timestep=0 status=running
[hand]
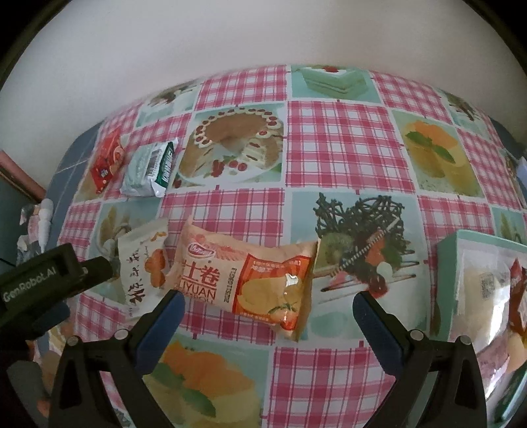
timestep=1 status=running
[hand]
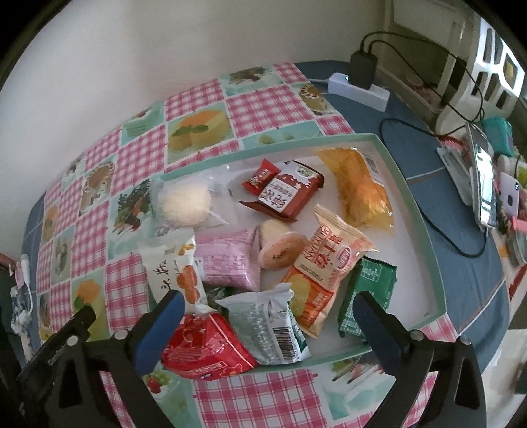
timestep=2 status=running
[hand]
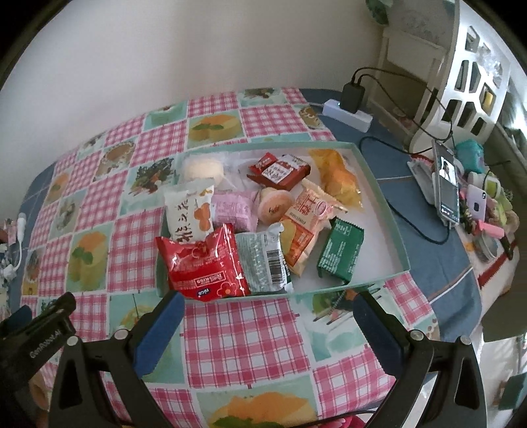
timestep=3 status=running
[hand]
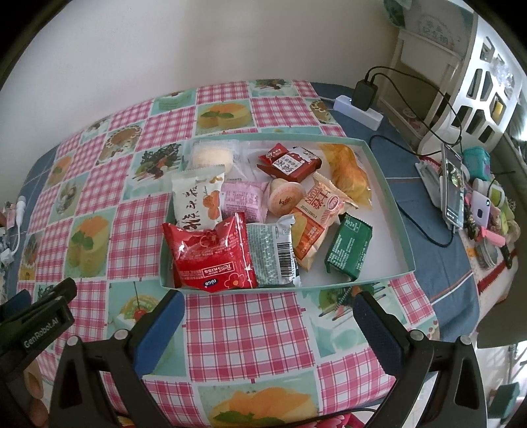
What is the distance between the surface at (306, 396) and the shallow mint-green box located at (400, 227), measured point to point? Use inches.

Roughly 8.9 inches.

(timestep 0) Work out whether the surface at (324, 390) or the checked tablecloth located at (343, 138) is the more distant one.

The checked tablecloth located at (343, 138) is the farther one.

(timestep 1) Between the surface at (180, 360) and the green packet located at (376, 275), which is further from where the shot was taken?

The green packet located at (376, 275), it's more distant.

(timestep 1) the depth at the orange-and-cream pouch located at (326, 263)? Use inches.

I'd estimate 5.8 inches.

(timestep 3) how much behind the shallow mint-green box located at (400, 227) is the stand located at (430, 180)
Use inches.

The gap is 2.8 inches.

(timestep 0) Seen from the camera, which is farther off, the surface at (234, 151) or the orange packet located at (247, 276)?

I think the surface at (234, 151).

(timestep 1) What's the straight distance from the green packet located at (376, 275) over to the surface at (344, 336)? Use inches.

About 2.5 inches, straight-line.

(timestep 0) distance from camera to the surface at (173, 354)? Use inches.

Estimated at 5.0 inches.

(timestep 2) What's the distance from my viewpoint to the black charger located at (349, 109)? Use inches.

I'd say 14.0 inches.

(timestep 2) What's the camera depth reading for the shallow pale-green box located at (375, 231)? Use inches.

9.7 inches or so.

